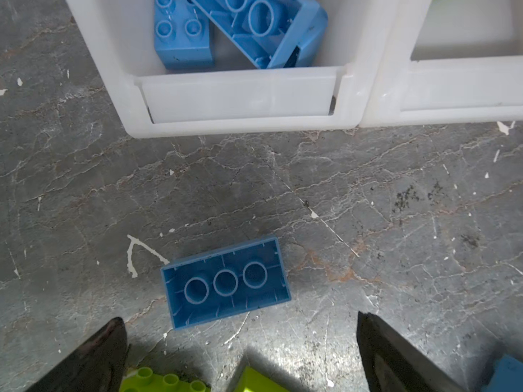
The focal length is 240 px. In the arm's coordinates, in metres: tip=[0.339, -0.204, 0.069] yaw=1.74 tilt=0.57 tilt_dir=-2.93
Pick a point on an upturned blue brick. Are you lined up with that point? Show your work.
Upturned blue brick: at (225, 281)
Spot straight below the gripper: (244, 308)
Error right in the image ≈ -0.010 m
Error up in the image ≈ 0.012 m
Image right, in the arm's axes = (cos(yaw), sin(yaw)) = (cos(1.74), sin(1.74)) = (-0.168, 0.986)
Image up, in the arm's axes = (-sin(yaw), cos(yaw)) = (-0.986, -0.168)
Move = error right × image right + error up × image up = -0.010 × (-0.168, 0.986) + 0.012 × (-0.986, -0.168) = (-0.010, -0.012) m
Goal = tip + move = (0.339, -0.204) + (-0.010, -0.012) = (0.329, -0.216) m
Length of the move = √((-0.010)² + (-0.012)²) = 0.016 m
Lined up (within 0.02 m)? 0.016 < 0.02, so yes
